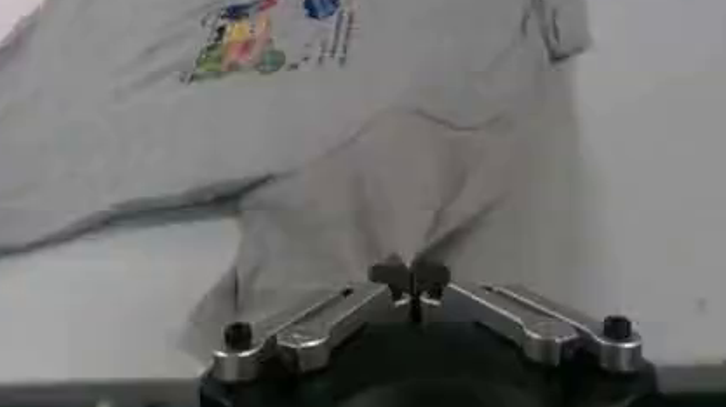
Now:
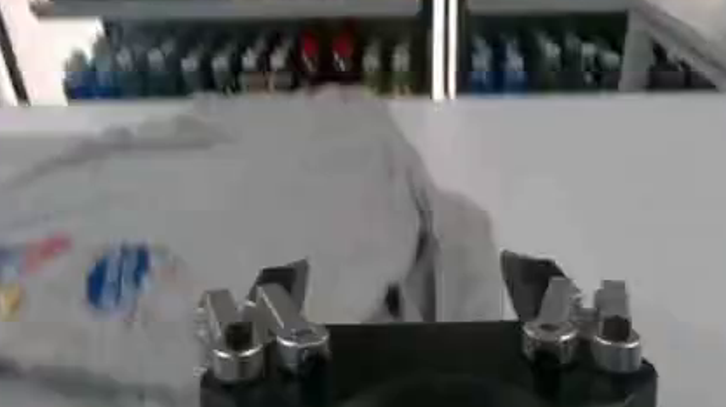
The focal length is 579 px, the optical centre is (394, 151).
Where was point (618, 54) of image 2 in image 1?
out of view
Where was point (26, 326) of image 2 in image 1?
[279, 34]
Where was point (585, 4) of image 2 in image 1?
out of view
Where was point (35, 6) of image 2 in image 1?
out of view
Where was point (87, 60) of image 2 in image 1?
out of view
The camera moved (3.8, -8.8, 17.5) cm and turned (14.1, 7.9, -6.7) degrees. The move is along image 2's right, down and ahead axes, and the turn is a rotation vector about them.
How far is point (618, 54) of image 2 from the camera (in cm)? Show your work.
Same point in image 1: out of view, so can't triangulate
Depth: about 131.2 cm
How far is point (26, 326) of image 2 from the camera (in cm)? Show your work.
Same point in image 1: (279, 34)
Lens distortion: small
Corrected for the turn = (279, 34) rotated by (-14.1, -7.9, 6.7) degrees = (203, 159)
Disparity in x = 203 - 26 = 177 px
Pixels from centre = 203 - 394 = -191 px
Depth = (focal length * move right - pixels from centre * move ahead) / disparity = (579 * 3.8 - (-191) * 17.5) / 177 = (2200.2 - (-3342.5)) / 177 = 5542.7 / 177 = 31.3 cm
